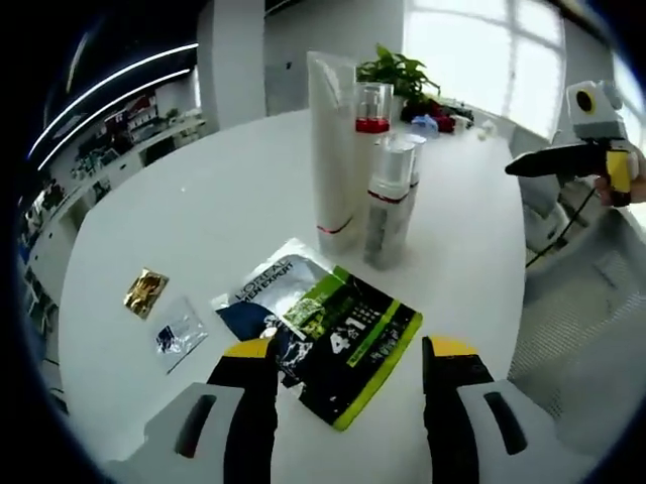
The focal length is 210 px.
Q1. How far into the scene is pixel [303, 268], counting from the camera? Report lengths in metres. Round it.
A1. 0.21 metres.

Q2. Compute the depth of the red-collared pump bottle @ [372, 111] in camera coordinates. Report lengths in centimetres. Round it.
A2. 16 centimetres.

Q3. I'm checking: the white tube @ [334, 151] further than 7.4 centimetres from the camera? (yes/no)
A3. Yes.

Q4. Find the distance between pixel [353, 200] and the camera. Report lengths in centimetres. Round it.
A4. 20 centimetres.

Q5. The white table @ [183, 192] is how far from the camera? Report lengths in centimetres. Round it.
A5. 34 centimetres.

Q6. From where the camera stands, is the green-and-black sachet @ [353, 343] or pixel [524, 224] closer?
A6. The green-and-black sachet @ [353, 343].

